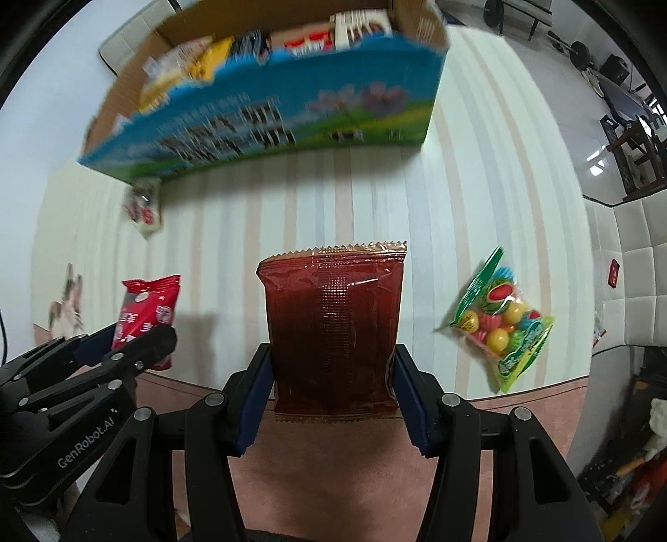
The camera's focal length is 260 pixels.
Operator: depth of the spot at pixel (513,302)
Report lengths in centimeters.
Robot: 16.1 cm.
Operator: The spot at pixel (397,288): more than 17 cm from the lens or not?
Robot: No.
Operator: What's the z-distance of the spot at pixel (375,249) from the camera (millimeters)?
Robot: 99 mm.
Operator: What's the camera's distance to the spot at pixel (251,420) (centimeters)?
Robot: 7.4 cm.
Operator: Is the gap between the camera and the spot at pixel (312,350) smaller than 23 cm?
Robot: Yes.
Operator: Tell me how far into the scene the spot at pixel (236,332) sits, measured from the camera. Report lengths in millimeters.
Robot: 215 mm.
